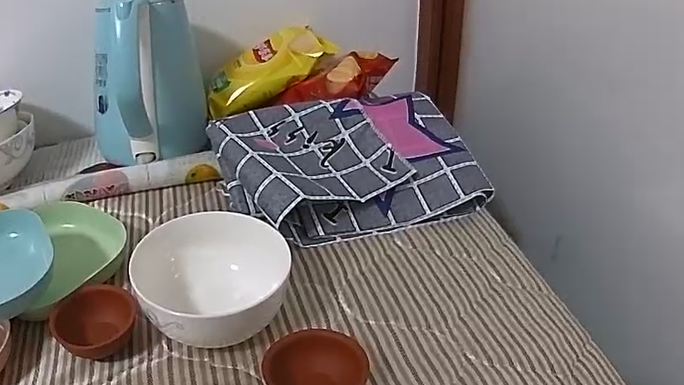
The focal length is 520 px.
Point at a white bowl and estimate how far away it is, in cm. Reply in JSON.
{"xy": [207, 276], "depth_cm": 43.2}
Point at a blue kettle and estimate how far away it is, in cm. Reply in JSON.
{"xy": [146, 75], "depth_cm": 53.2}
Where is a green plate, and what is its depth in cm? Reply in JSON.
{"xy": [85, 234], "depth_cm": 50.8}
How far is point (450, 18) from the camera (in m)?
0.699
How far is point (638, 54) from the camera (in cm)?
38.8
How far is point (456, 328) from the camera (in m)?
0.411
